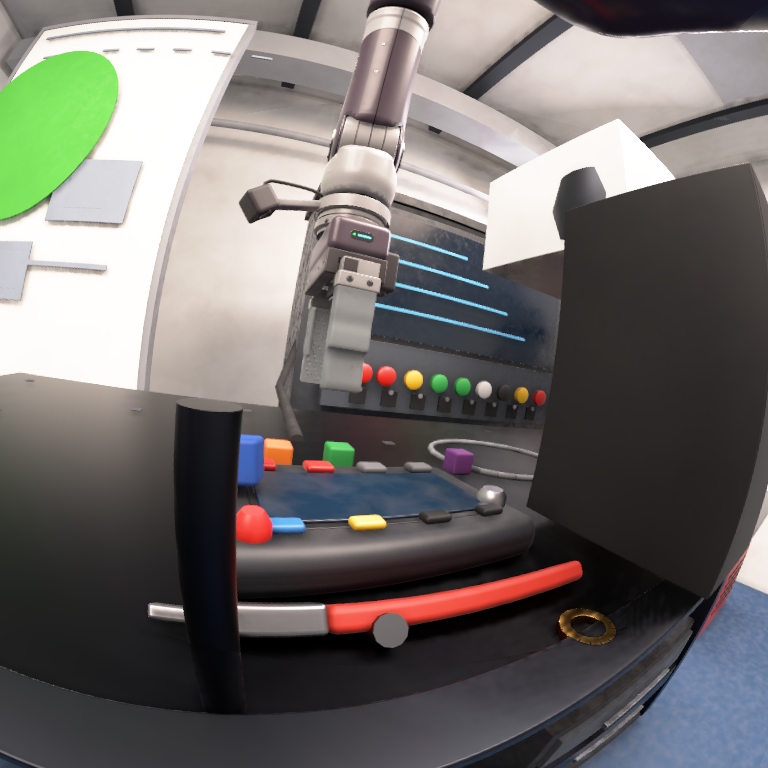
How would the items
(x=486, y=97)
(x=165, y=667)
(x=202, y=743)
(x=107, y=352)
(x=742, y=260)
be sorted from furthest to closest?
(x=486, y=97)
(x=107, y=352)
(x=742, y=260)
(x=165, y=667)
(x=202, y=743)

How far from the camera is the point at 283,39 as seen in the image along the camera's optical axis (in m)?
1.353

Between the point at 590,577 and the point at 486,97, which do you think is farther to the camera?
the point at 486,97

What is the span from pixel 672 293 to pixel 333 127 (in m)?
2.749

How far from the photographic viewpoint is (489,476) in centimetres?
61.8

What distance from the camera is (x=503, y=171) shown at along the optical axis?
9.077ft

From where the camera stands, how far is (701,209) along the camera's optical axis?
0.217 m

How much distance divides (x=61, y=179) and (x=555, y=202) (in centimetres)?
155.1

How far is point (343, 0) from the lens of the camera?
115.0 centimetres

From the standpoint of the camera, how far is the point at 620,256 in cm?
31.7

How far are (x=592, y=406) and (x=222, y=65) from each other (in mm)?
1693

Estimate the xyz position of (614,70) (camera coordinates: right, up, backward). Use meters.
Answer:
(1.372, 1.866, -1.232)

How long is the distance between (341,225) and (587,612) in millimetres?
355

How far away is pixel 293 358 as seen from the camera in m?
1.212

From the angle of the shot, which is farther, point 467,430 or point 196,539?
point 467,430

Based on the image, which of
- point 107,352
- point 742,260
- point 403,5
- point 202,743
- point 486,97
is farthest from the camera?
point 486,97

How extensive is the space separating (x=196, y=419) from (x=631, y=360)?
37.0 centimetres

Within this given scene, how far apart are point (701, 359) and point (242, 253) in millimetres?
2379

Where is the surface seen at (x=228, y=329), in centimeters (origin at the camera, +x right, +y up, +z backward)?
(-99.4, 34.9, -213.7)

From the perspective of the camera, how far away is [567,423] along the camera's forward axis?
375 mm

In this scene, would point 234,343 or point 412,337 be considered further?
point 234,343

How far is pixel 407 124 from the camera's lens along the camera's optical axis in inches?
94.03

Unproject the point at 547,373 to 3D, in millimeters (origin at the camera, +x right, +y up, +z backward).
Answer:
(787, 51, -1610)
